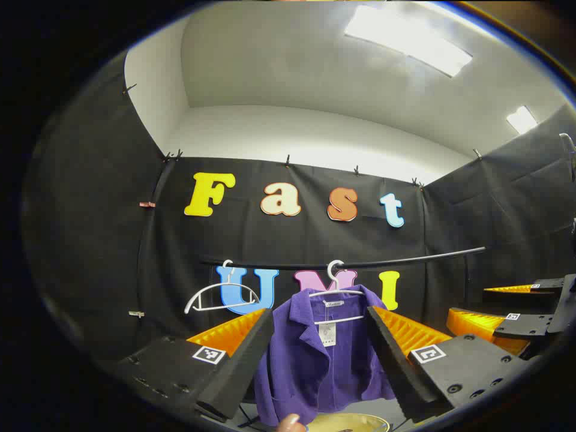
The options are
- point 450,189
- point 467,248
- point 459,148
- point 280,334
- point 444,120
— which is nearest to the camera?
point 280,334

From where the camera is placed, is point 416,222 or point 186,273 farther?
point 416,222

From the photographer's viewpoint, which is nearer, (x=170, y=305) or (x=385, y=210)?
(x=170, y=305)

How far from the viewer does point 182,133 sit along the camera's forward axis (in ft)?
5.931

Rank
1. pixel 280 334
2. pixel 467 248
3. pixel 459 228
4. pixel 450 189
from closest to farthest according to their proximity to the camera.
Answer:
pixel 280 334, pixel 467 248, pixel 459 228, pixel 450 189

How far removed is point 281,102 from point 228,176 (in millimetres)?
1697

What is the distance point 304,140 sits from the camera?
1.823 meters

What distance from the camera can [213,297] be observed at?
883 mm

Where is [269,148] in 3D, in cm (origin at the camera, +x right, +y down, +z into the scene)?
(-19.5, -73.5, 174.8)

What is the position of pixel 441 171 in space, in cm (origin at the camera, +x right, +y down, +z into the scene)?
(194.8, -68.4, 182.4)

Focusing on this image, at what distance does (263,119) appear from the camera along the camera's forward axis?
1952 millimetres

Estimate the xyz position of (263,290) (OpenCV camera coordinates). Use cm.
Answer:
(-13.6, 43.0, 91.3)

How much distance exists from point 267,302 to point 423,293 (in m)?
0.988

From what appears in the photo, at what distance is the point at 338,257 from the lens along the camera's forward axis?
39.91 inches

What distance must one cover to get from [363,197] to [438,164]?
1.716m

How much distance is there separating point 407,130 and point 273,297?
110.88 inches

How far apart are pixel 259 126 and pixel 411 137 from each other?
202.7 centimetres

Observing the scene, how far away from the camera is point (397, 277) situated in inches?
38.37

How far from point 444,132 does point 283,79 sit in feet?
7.617

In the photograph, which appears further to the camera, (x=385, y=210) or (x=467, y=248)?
(x=385, y=210)

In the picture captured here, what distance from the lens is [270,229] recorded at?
105.2 cm

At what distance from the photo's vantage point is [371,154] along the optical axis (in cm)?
179.9

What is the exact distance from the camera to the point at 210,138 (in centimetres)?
177.7
